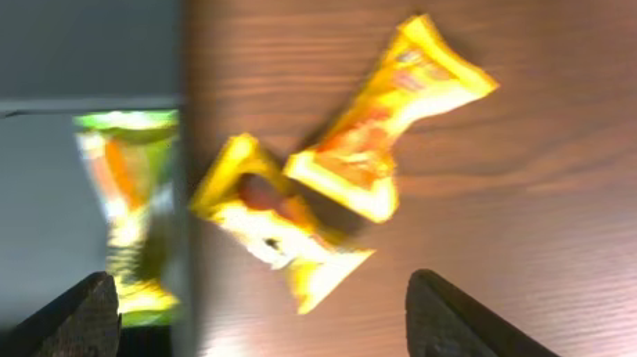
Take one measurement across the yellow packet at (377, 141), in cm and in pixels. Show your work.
True size ≈ 11.4 cm
Edge pixels: (331, 197), (452, 53)
Apparent size = sqrt((452 - 331)^2 + (197 - 53)^2) = 188 px
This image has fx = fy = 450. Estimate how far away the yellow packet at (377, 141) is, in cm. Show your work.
Distance = focal length * true size / apparent size = 450 * 11.4 / 188 = 27.3 cm
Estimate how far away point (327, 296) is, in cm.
30.5
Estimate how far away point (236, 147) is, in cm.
28.8
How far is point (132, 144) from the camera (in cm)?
25.9
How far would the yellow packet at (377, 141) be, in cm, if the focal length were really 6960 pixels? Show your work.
Distance = focal length * true size / apparent size = 6960 * 11.4 / 188 = 422.0 cm
